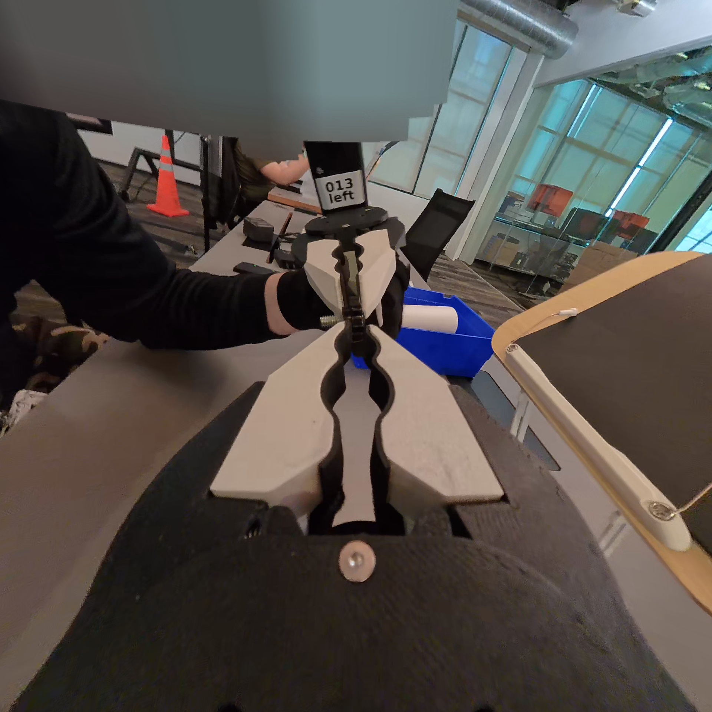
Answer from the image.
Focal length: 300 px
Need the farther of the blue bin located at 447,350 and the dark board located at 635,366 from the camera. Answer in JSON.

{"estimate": "blue bin"}

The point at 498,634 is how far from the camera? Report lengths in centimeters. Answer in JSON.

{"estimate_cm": 4.2}

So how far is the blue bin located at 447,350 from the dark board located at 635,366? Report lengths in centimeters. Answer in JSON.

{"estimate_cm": 29.2}

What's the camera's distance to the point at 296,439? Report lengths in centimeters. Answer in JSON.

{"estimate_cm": 7.6}

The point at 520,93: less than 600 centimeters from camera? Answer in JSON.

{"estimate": true}

